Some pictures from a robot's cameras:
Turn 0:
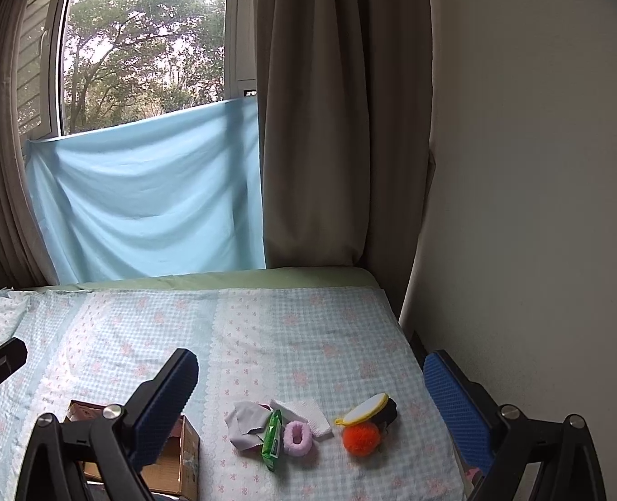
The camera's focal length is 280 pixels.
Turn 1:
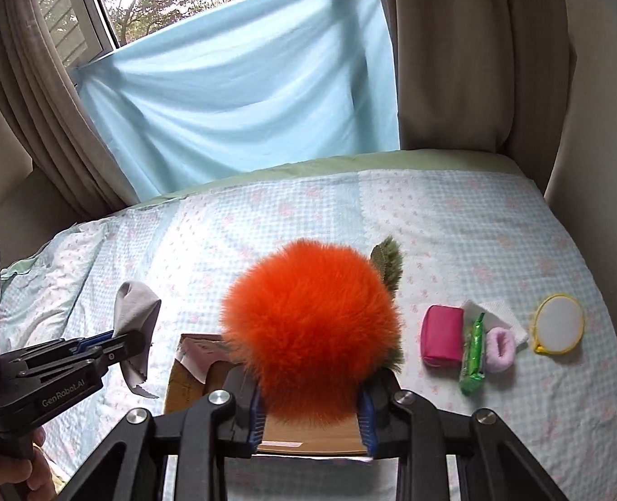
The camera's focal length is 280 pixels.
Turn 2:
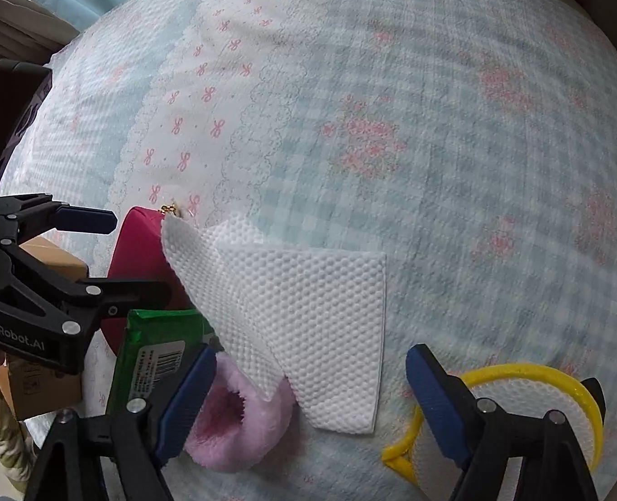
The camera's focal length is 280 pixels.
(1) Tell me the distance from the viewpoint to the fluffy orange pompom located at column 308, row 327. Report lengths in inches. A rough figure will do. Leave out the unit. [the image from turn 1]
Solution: 3
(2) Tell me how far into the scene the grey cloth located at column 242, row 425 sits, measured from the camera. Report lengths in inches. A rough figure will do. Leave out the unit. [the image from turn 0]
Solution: 19
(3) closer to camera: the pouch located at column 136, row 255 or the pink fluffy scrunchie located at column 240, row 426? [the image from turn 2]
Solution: pink fluffy scrunchie
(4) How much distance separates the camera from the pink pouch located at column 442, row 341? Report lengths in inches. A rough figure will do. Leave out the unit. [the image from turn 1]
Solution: 15
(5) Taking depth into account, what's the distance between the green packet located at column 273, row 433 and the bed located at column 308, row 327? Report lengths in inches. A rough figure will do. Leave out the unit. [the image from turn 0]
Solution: 14
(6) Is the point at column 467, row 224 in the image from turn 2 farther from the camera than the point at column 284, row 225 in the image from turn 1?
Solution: no
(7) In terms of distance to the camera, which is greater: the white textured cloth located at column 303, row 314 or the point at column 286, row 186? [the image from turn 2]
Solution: point at column 286, row 186
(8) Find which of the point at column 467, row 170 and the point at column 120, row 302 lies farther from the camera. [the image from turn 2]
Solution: point at column 467, row 170
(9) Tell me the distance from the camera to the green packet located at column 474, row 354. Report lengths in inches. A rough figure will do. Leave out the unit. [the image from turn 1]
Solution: 13
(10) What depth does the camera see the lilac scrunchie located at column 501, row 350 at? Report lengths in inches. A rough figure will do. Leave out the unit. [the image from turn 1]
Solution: 14
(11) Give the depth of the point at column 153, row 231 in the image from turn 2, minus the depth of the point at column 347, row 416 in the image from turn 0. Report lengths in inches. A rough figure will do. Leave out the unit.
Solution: -14
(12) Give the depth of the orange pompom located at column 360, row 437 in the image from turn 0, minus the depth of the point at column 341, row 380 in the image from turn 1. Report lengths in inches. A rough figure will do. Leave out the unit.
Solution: 14
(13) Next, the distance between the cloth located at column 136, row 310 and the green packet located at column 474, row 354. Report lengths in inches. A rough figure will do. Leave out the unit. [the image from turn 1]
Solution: 17
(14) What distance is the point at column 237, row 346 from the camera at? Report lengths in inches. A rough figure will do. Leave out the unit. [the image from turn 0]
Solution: 28
